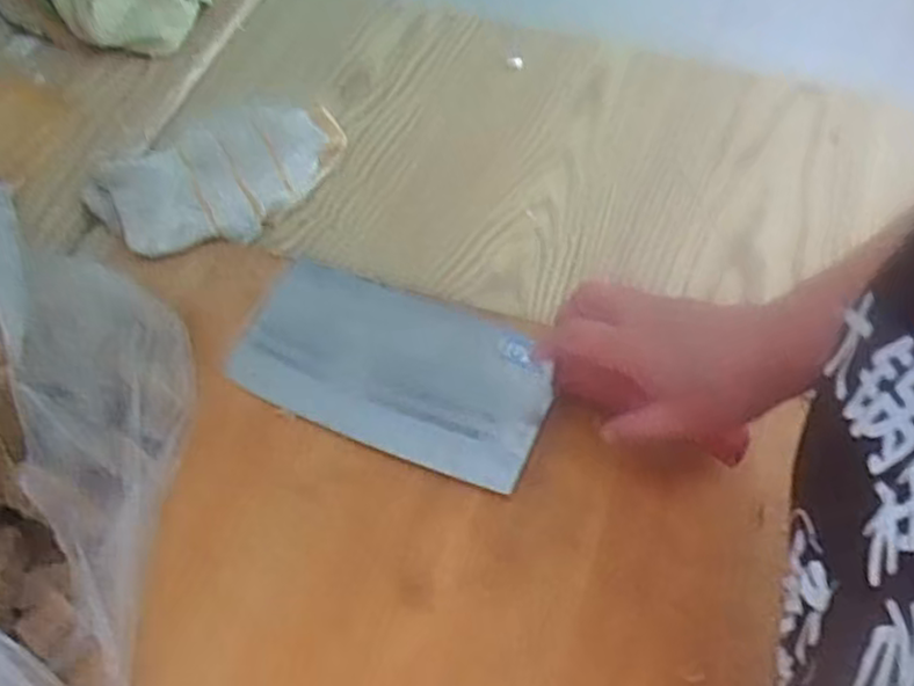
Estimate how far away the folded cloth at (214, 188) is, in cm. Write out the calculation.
Edge pixels: (112, 230), (337, 122)
Physical size ≈ 19.4 cm
Apparent size = √((337 - 112)² + (230 - 122)²) = 250 px
Focal length ≈ 830 px
Depth = focal length · physical size / apparent size = 830 · 19.4 / 250 = 64.4 cm
